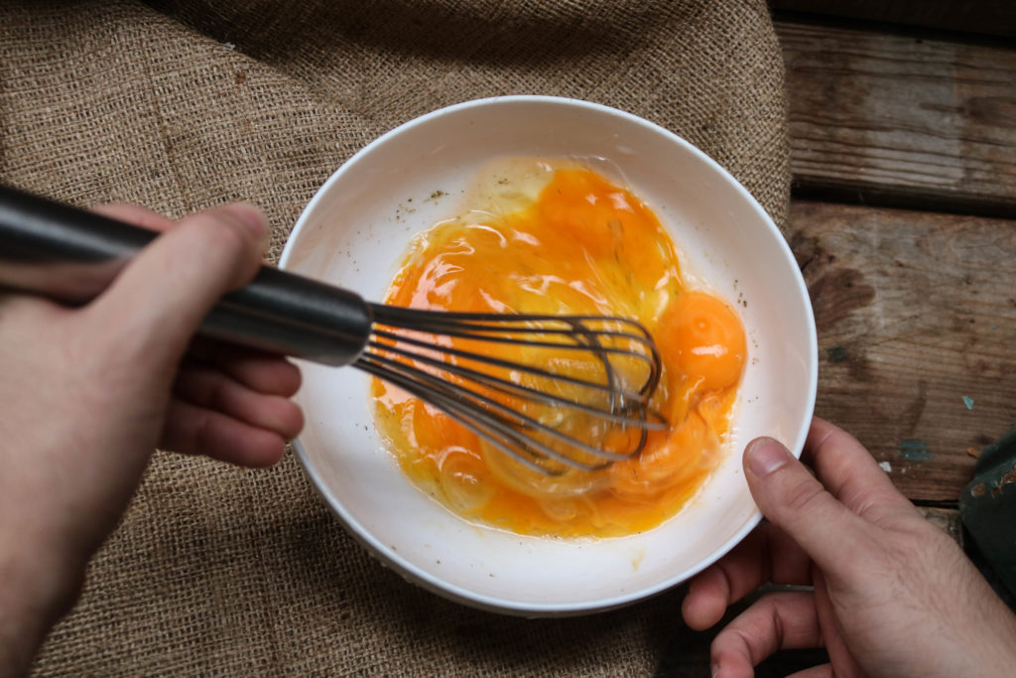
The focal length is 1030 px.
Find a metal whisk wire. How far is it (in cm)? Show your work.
Location: (480, 389)
Edge pixels: (368, 343), (664, 420)
Span in pixels = sqrt((664 - 368)^2 + (420 - 343)^2) = 306 px
Actual span ≈ 11.2 cm
Depth = focal length * actual span / span in pixels = 1030 * 11.2 / 306 = 37.7 cm
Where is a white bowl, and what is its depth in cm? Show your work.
Location: (711, 255)
Edge pixels: (537, 96), (557, 612)
Span in pixels = sqrt((557 - 537)^2 + (612 - 96)^2) = 516 px
Actual span ≈ 20.3 cm
Depth = focal length * actual span / span in pixels = 1030 * 20.3 / 516 = 40.5 cm
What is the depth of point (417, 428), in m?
0.400
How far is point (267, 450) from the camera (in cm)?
34.4
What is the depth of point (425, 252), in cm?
42.3
